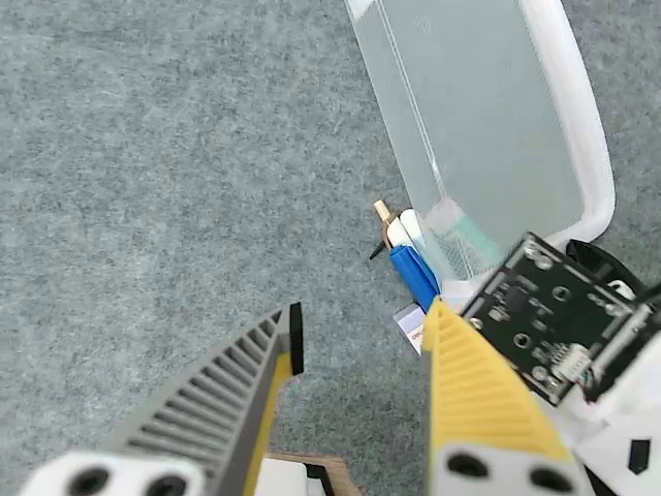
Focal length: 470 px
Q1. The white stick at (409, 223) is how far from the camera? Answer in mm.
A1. 262

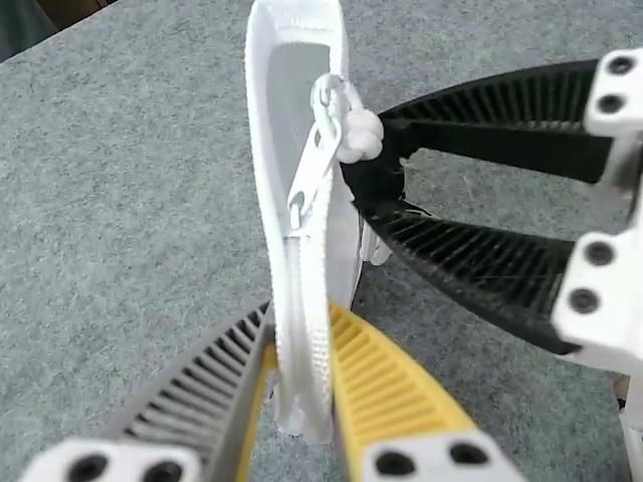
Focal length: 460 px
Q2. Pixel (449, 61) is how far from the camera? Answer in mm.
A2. 371

